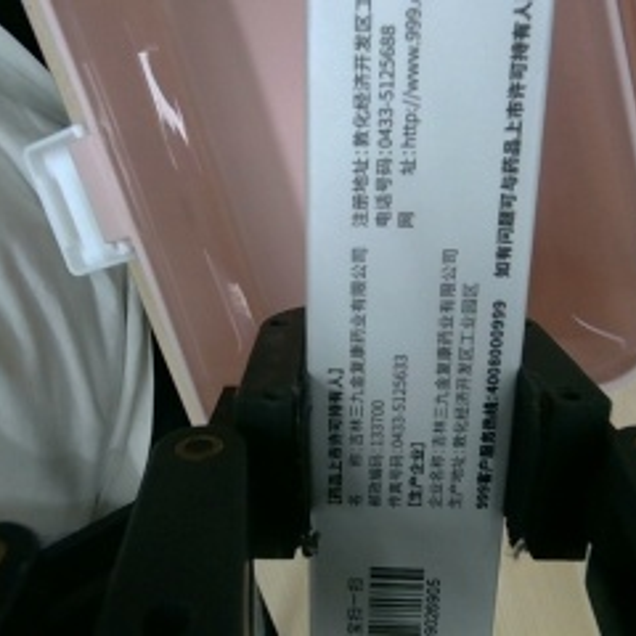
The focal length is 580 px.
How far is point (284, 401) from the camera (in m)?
0.07
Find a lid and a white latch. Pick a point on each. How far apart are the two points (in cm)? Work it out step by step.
Lid: pixel (178, 72), depth ≈ 28.6 cm
White latch: pixel (88, 250), depth ≈ 19.8 cm
Gap across the image ≈ 9.9 cm
Depth gap = 28.6 − 19.8 = 8.8 cm
Total distance = √(gap across the image² + depth gap²) = √(9.9² + 8.8²) = 13.2 cm
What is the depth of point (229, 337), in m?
0.24
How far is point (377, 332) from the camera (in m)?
0.08
